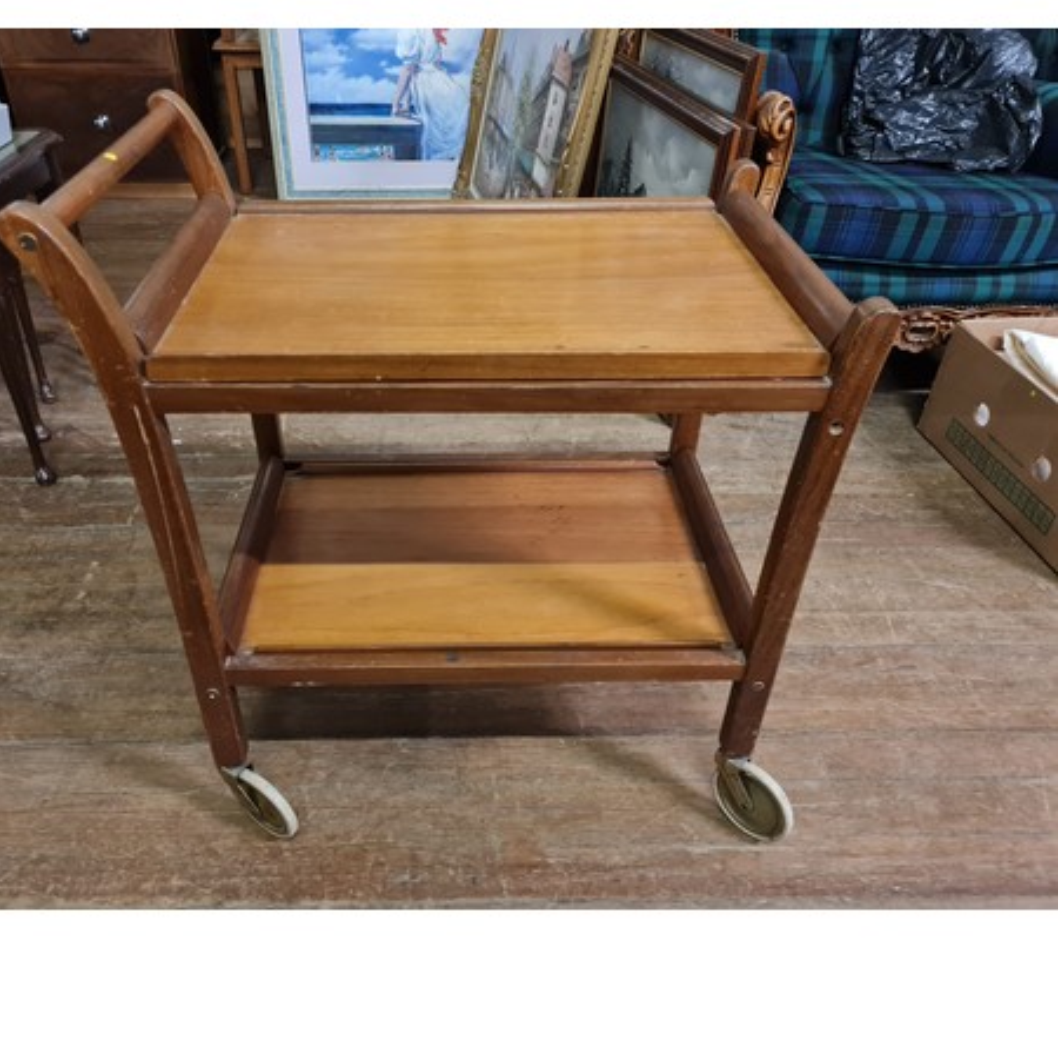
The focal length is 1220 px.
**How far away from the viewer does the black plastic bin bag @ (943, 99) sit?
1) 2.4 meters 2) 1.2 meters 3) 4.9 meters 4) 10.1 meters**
1

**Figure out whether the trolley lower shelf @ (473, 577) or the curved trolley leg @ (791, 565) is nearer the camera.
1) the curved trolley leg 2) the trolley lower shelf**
1

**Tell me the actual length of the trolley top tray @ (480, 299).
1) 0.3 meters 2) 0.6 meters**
2

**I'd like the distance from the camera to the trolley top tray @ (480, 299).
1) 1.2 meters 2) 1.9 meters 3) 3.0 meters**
1

